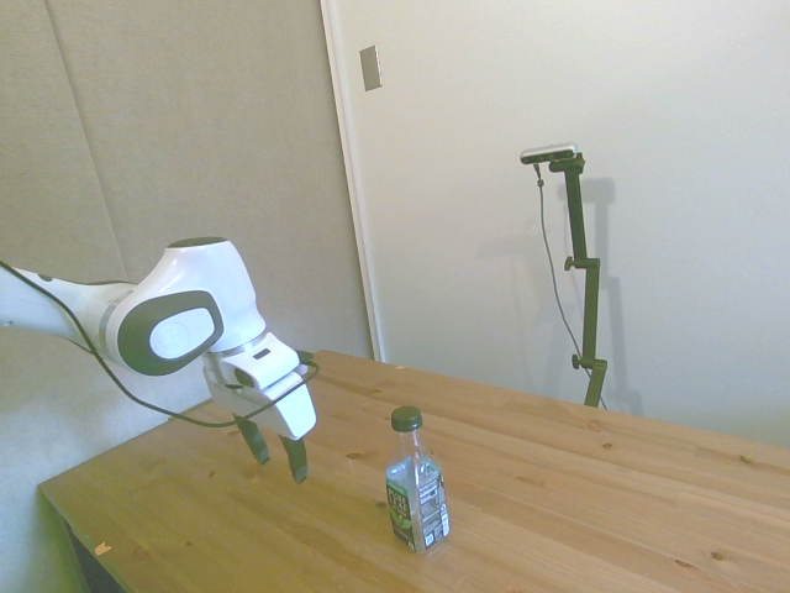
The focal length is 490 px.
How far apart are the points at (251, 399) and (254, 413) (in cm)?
2.2
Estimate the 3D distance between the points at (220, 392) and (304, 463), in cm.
15.7
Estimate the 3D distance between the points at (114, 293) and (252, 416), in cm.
22.9
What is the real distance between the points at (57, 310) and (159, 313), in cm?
13.5
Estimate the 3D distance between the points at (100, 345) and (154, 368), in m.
0.078
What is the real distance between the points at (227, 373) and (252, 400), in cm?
5.9
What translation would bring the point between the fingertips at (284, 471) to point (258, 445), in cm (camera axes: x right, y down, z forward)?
-4.0, -3.4, 1.1
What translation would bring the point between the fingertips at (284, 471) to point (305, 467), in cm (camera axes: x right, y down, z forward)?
3.7, -1.9, -3.8
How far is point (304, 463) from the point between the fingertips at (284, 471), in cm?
6.1
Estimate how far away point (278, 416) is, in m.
0.592
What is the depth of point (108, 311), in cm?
51.6
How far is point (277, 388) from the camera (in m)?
0.572
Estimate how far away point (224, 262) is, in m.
0.557
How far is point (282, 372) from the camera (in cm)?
57.2
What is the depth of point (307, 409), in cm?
59.1
